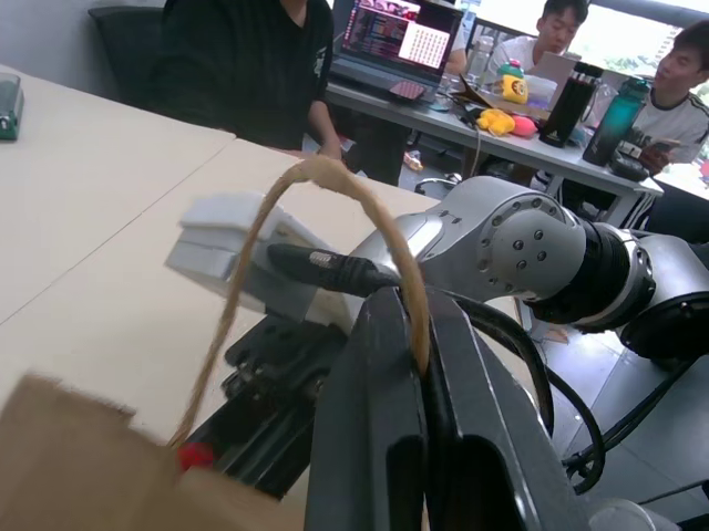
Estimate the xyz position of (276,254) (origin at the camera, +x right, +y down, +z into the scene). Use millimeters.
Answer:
(-25, -4, 143)

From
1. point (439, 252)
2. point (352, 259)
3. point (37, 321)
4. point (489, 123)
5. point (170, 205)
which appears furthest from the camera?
point (489, 123)

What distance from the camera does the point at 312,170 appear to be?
8.1cm

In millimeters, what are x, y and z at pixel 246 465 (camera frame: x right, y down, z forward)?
(-36, 66, 144)

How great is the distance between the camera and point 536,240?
8.54 inches

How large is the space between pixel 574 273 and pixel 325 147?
849 mm

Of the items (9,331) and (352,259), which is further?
(9,331)

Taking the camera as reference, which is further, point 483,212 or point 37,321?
point 37,321

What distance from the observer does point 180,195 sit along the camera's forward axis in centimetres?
47.5

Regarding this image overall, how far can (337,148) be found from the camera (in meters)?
1.021

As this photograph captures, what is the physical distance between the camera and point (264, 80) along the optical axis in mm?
926

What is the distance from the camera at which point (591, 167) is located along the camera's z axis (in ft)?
3.291

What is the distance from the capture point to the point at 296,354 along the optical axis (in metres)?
0.163

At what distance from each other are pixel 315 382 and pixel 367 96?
0.965m

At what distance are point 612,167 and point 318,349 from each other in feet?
3.521

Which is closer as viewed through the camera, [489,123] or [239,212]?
[239,212]

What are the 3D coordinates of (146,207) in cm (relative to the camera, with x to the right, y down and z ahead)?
(-21.0, -6.2, 44.0)

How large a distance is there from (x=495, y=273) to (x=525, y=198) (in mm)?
40

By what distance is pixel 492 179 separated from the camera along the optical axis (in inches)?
9.03

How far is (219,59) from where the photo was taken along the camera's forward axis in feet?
2.886

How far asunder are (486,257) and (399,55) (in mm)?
965

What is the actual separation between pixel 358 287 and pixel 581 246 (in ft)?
0.544

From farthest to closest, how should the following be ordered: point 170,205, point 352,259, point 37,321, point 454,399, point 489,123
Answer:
point 489,123 > point 170,205 > point 37,321 > point 352,259 > point 454,399
